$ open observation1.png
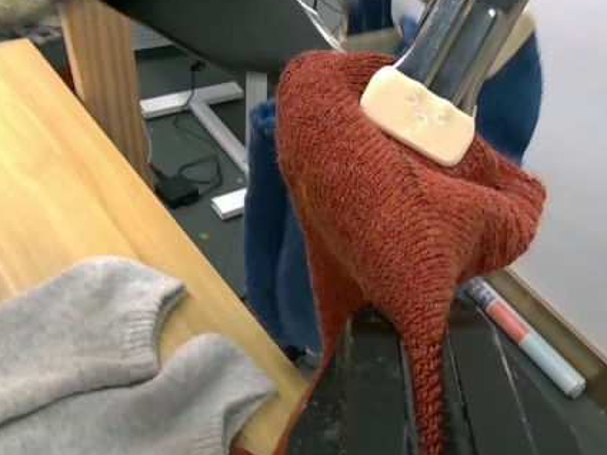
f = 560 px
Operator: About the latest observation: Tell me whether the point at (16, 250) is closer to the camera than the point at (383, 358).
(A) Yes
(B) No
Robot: B
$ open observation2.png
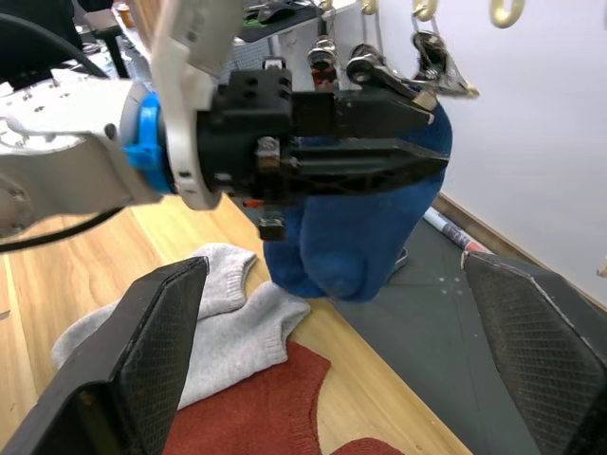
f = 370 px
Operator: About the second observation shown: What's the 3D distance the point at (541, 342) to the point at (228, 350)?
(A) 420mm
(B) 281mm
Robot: B
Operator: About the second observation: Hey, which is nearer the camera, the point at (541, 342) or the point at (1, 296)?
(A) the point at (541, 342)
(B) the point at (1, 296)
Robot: A
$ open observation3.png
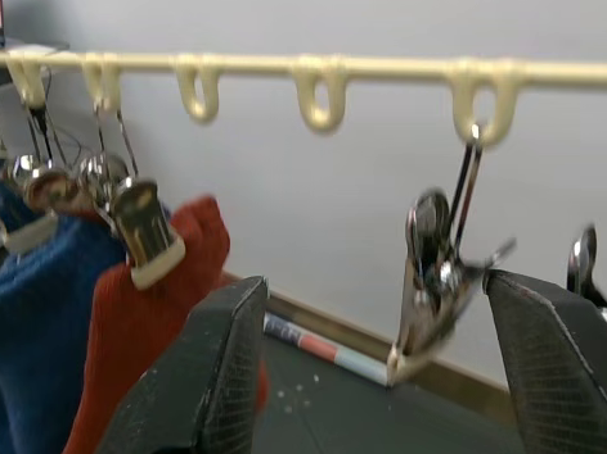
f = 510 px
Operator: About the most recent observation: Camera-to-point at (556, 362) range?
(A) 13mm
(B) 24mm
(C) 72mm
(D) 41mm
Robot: C
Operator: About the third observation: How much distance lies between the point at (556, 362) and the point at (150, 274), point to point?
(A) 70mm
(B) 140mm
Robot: B
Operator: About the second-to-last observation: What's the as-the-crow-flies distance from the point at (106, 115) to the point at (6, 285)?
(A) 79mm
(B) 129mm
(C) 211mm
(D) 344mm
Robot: D
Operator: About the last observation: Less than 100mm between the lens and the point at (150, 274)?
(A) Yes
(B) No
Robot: B
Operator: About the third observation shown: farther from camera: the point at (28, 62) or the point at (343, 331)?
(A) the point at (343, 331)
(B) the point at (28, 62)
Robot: A
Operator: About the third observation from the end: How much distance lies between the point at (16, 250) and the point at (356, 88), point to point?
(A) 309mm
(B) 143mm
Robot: A
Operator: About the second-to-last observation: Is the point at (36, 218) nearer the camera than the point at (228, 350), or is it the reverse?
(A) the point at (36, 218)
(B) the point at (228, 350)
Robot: A
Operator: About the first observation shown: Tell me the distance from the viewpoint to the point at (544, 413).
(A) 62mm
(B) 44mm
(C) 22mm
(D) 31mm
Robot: A
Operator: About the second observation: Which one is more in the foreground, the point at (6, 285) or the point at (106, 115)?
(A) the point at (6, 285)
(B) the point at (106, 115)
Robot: B
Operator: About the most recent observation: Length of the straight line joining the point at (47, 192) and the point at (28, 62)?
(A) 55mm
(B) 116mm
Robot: A
